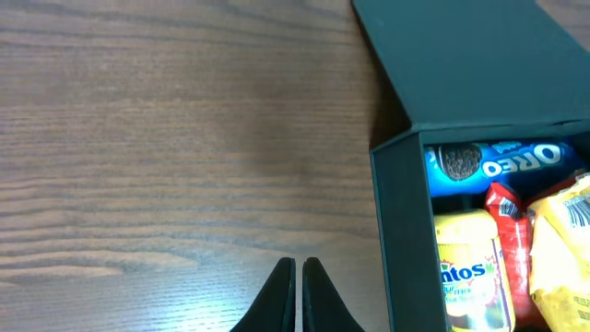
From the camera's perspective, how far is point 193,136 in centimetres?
26.1

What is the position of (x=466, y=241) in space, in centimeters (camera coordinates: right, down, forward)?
(12.7, 5.6, 22.2)

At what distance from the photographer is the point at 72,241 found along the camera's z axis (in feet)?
0.778

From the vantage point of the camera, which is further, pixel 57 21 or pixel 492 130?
pixel 57 21

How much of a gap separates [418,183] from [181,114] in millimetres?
202

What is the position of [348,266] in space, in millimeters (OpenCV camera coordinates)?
(45, 88, 264)

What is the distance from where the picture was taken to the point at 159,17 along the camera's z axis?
271 millimetres

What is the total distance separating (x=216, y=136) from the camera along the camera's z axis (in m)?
0.263

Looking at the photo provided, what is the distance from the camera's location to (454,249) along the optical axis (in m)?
0.224

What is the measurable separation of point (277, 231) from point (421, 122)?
145 mm

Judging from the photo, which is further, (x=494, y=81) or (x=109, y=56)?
(x=109, y=56)

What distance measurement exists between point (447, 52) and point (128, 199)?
0.296 meters

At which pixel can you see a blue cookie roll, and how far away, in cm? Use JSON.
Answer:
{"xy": [502, 160], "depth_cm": 24.9}

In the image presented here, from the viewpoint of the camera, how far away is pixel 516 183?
0.828 ft

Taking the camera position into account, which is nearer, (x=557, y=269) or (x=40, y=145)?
(x=557, y=269)

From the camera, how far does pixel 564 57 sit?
0.862 feet

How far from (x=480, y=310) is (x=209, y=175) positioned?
9.25 inches

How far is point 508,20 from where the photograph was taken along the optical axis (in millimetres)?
291
